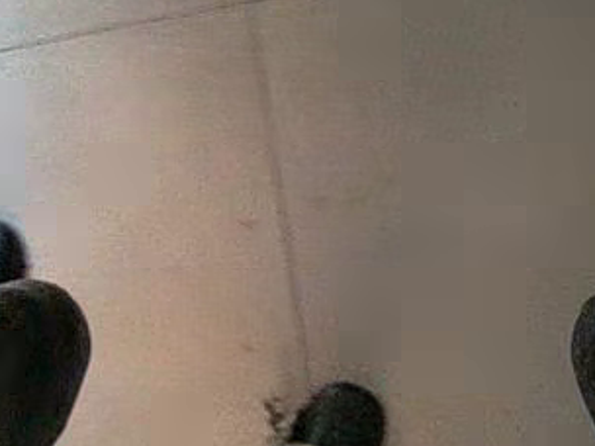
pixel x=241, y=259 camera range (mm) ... 611
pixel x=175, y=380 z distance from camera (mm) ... 621
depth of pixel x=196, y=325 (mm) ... 617
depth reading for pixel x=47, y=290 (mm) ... 101
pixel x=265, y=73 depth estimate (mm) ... 607
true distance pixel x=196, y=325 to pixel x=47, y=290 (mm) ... 523
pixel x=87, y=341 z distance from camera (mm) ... 108
